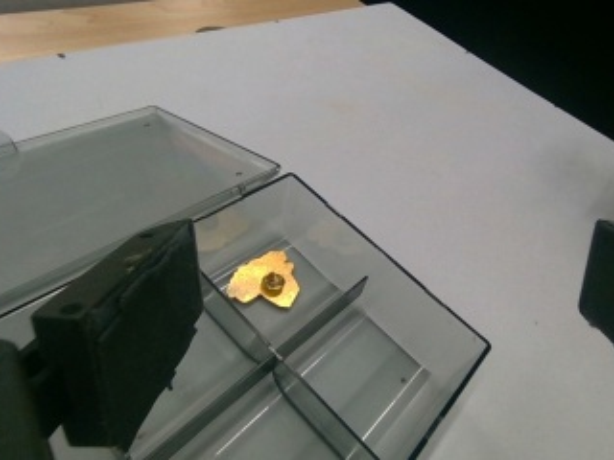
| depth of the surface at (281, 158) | 0.29 meters |
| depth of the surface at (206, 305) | 0.20 meters |
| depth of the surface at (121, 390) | 0.07 meters |
